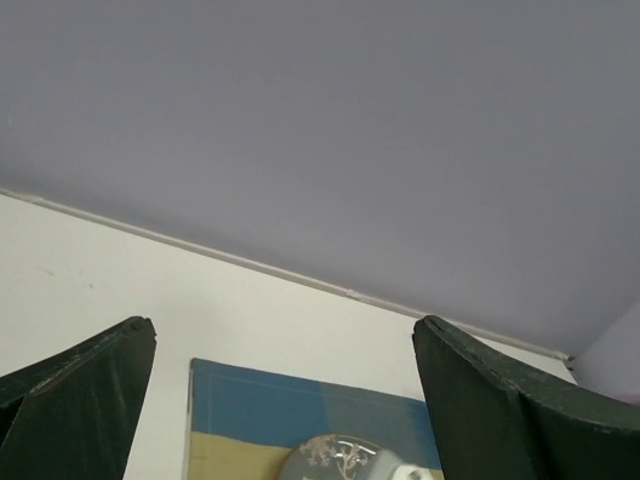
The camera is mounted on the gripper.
fingers to the grey plate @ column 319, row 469 forward along the tool axis ... 8.1 centimetres
the grey plate left-right offset from the gripper axis ... 2.5 centimetres right
